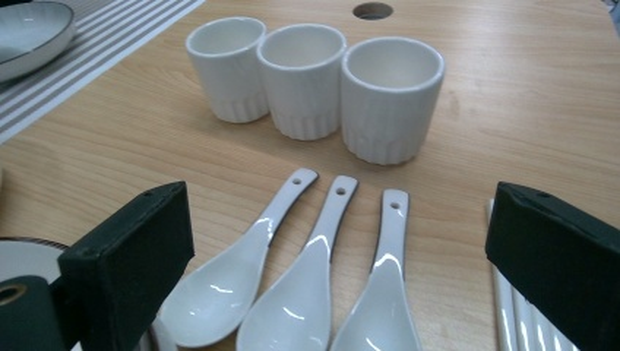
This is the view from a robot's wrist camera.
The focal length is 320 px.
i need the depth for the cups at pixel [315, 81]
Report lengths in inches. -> About 8.2 in
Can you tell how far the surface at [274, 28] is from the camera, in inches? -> About 15.1 in
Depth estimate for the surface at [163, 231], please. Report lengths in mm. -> About 76 mm
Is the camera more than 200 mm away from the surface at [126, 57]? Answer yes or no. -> Yes
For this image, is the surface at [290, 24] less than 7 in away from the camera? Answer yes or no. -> No
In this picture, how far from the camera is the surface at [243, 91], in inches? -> About 9.6 in
